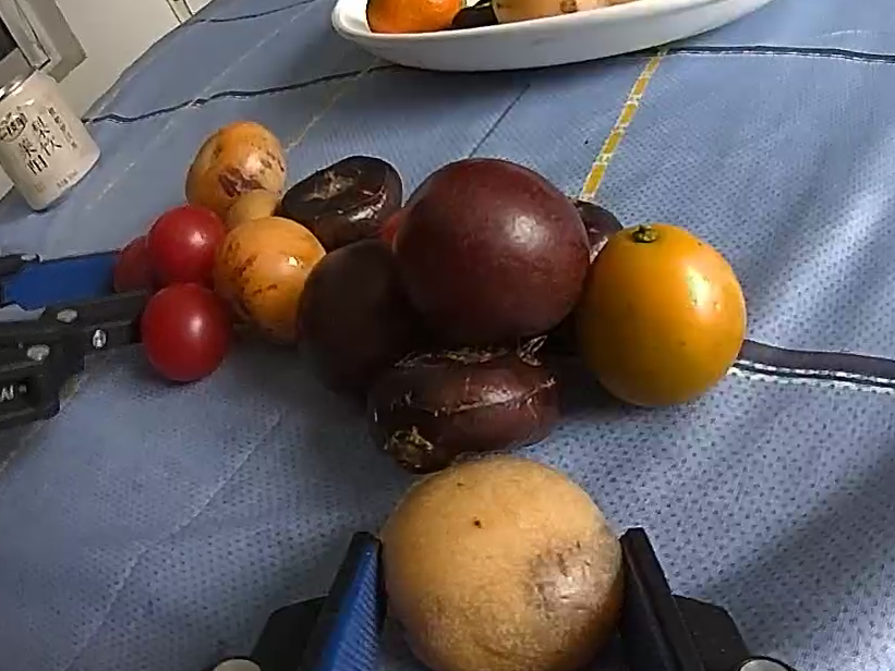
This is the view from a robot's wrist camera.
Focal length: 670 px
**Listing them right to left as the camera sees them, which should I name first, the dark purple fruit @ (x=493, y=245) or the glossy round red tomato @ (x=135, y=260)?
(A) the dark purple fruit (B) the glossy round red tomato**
A

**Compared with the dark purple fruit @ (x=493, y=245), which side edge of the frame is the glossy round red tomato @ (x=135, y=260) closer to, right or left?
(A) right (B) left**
B

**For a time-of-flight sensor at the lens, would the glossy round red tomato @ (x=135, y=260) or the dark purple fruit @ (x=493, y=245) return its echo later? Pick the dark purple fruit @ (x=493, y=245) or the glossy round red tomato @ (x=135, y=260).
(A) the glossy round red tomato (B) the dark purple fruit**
A

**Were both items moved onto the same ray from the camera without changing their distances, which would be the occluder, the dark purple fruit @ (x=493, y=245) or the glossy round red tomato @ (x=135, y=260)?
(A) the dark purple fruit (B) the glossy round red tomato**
A

